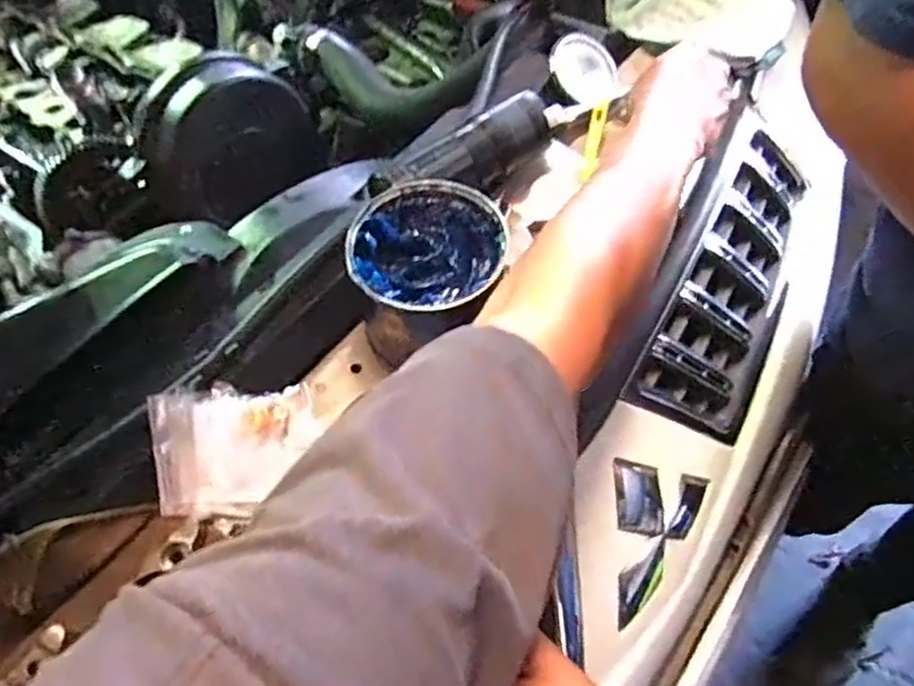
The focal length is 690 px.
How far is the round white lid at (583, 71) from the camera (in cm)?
63.1
